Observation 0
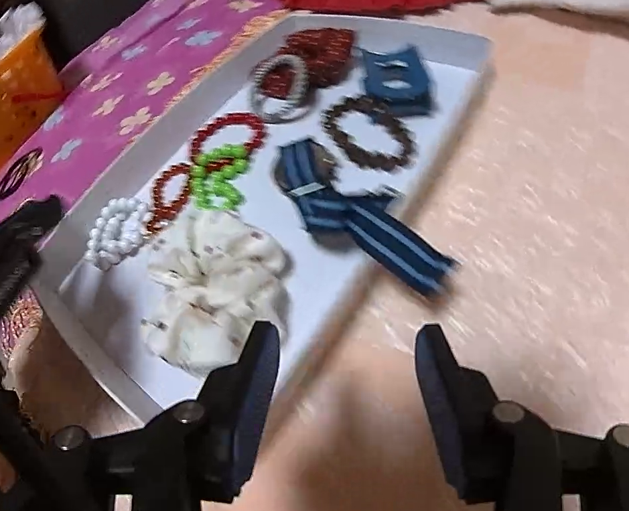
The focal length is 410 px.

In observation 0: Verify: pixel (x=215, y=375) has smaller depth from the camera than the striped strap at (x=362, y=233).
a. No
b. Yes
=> b
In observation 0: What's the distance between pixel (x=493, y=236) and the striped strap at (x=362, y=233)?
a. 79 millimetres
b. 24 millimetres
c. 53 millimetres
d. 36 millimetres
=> a
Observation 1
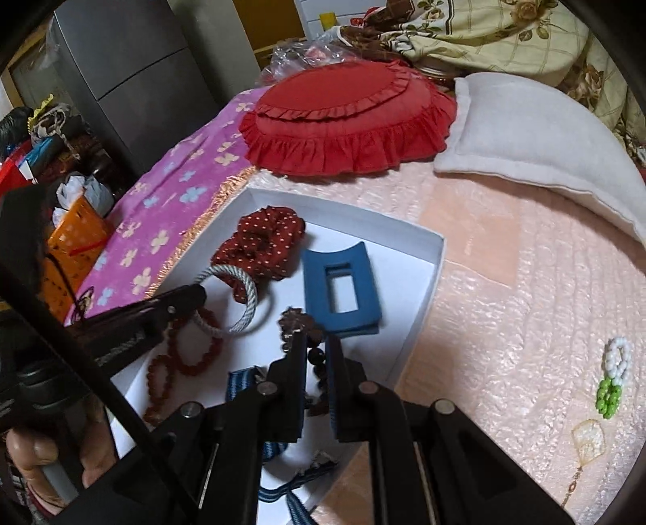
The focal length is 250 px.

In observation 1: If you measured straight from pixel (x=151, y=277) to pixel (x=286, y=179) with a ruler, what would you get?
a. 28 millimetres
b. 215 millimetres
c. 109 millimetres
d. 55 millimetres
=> b
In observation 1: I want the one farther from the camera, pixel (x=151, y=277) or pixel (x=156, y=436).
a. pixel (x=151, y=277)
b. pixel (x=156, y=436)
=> a
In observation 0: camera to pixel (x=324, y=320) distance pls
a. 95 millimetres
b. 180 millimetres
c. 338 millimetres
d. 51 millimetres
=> b
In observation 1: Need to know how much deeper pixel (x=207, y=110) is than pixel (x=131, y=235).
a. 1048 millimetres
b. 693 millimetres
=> b
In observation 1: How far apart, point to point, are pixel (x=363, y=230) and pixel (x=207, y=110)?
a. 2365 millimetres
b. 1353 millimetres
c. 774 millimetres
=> b
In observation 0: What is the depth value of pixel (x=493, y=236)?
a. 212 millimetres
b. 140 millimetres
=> a
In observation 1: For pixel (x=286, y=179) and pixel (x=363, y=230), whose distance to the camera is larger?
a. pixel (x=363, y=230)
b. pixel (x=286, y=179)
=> b
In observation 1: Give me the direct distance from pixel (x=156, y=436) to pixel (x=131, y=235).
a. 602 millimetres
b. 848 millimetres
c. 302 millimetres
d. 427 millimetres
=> d
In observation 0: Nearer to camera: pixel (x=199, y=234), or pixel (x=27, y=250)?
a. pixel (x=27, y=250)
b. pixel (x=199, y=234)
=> a
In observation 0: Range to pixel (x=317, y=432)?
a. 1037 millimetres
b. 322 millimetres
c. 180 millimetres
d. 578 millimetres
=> c
